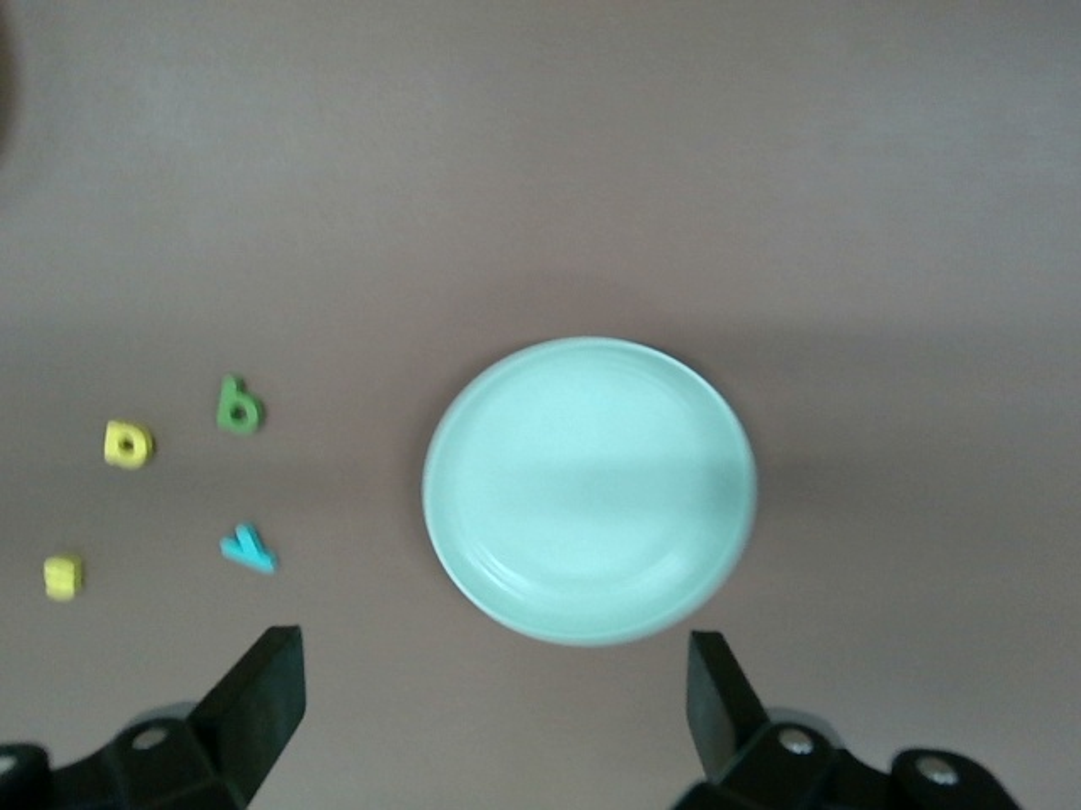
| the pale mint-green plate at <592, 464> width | 19.8 cm. |
